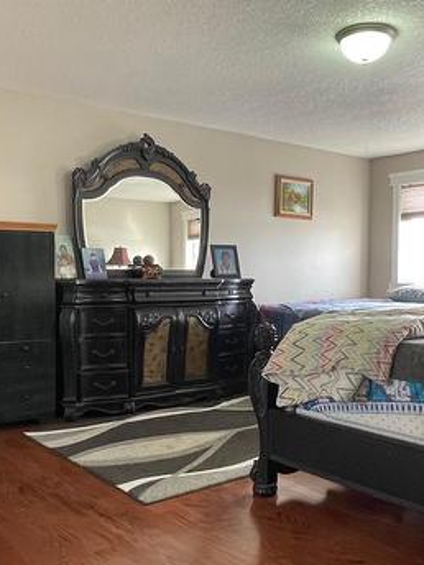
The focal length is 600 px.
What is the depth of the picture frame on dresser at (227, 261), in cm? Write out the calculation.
Edge pixels: (225, 244), (225, 278)
Actual span ≈ 30.9 cm
Span in the image = 278 − 244 = 34 px
Depth = focal length × actual span / span in the image = 600 × 30.9 / 34 = 545.3 cm
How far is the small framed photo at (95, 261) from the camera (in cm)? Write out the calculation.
Edge pixels: (94, 247), (94, 279)
Actual span ≈ 24.7 cm
Span in the image = 279 − 247 = 32 px
Depth = focal length × actual span / span in the image = 600 × 24.7 / 32 = 463.1 cm
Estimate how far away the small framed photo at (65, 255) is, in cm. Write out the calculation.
Edge pixels: (63, 233), (66, 278)
Actual span ≈ 33.8 cm
Span in the image = √((66 − 63)² + (278 − 233)²) = 45 px
Depth = focal length × actual span / span in the image = 600 × 33.8 / 45 = 450.7 cm
